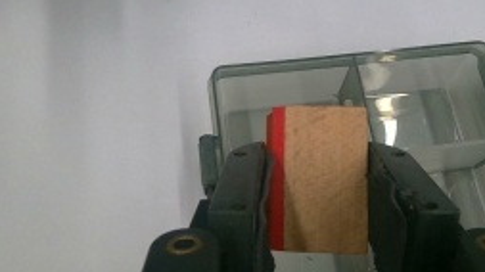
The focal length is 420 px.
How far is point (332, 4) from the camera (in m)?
0.246
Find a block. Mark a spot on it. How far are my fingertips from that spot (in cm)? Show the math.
Where the fingertips would meet: pixel (314, 173), depth ≈ 11.2 cm
Block: pixel (321, 179), depth ≈ 8.5 cm
Forward = object depth - fingertip depth = 8.5 - 11.2 = -2.7 cm
Right of the fingertips ≈ -0.1 cm
Down from the fingertips ≈ 0.0 cm
Straight-line distance = √(forward² + right² + down²) = √((-2.7)² + (-0.1)² + 0.0²) = 2.7 cm
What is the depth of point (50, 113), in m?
0.212
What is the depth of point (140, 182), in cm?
20.3
